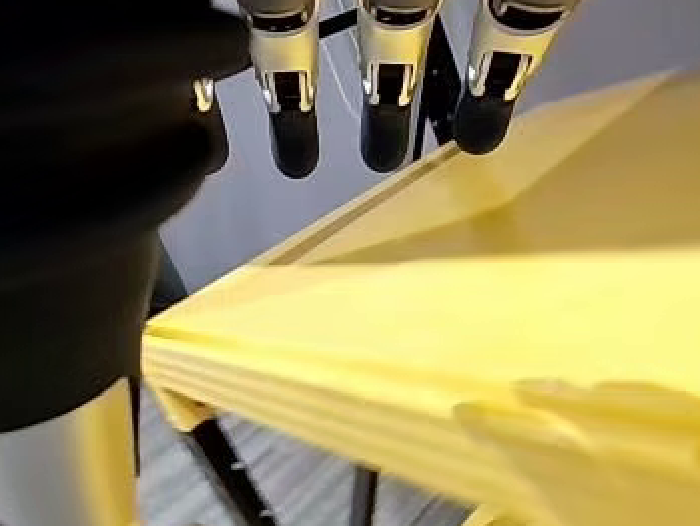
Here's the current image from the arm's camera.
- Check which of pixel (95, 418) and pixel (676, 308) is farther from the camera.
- Probably pixel (676, 308).
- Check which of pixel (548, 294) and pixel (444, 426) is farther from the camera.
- Probably pixel (548, 294).
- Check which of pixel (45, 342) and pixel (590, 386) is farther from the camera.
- Probably pixel (590, 386).
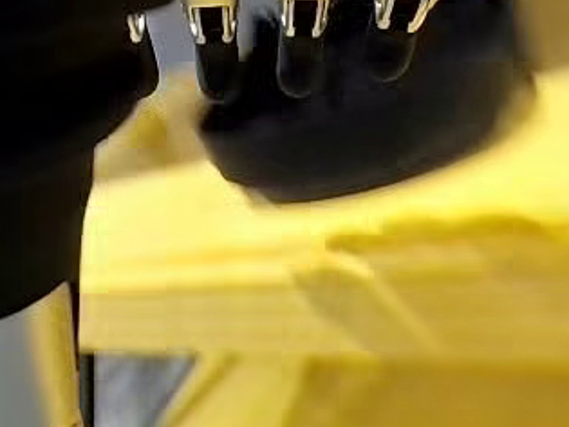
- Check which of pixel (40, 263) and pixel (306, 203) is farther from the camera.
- Probably pixel (306, 203).
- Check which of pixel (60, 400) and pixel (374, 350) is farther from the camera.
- Probably pixel (374, 350).
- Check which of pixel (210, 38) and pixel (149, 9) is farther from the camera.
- Probably pixel (210, 38).
